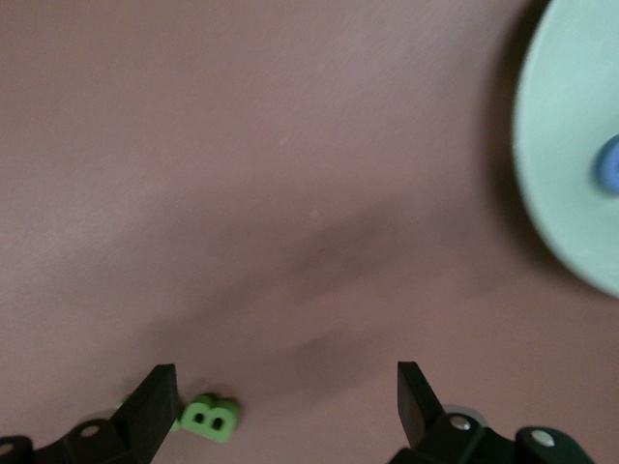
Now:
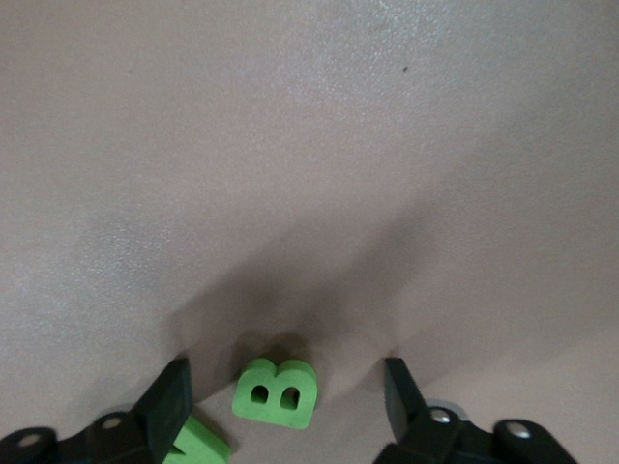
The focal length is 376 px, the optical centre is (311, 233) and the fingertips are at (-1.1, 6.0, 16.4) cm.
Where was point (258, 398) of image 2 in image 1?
[198, 420]
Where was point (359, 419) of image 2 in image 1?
[266, 438]
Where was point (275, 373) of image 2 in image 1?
[211, 407]
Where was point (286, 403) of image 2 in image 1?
[214, 426]
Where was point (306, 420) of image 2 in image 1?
[225, 438]
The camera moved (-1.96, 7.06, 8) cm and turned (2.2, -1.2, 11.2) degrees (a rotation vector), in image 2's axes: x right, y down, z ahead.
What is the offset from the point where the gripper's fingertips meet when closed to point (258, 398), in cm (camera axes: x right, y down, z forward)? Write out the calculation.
Same point in image 1: (198, 420)
Lens distortion: small
With the camera's turn undone = (198, 420) rotated by (-2.2, 1.2, -11.2) degrees = (245, 455)
Disparity in y = 455 - 398 = 57 px
Pixels from centre = 455 - 233 = 222 px
Depth = (focal length * move down - pixels from centre * move ahead) / disparity = (376 * 7.06 - 222 * 8) / 57 = (2654.56 - 1776) / 57 = 878.56 / 57 = 15.4 cm
Right of the camera = (x - centre x) * depth / focal length = (258 - 311) * 15.4 / 376 = -2.2 cm
Down from the camera = (y - centre y) * depth / focal length = (398 - 233) * 15.4 / 376 = 6.8 cm
Offset = (right, down, depth) - fingertips = (-2.2, 6.8, 15.4) - (-1.1, 6.0, 16.4) = (-1.1, 0.8, -1.0) cm
Between the fingers? yes
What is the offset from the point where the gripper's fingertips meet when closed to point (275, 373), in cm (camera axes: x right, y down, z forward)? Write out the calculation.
Same point in image 1: (211, 407)
Lens distortion: small
With the camera's turn undone = (211, 407) rotated by (-2.2, 1.2, -11.2) degrees = (255, 440)
Disparity in y = 440 - 373 = 67 px
Pixels from centre = 440 - 233 = 207 px
Depth = (focal length * move down - pixels from centre * move ahead) / disparity = (376 * 7.06 - 207 * 8) / 67 = (2654.56 - 1656) / 67 = 998.56 / 67 = 14.9 cm
Right of the camera = (x - centre x) * depth / focal length = (275 - 311) * 14.9 / 376 = -1.4 cm
Down from the camera = (y - centre y) * depth / focal length = (373 - 233) * 14.9 / 376 = 5.5 cm
Offset = (right, down, depth) - fingertips = (-1.4, 5.5, 14.9) - (-1.1, 6.0, 16.4) = (-0.3, -0.5, -1.5) cm
Between the fingers? yes
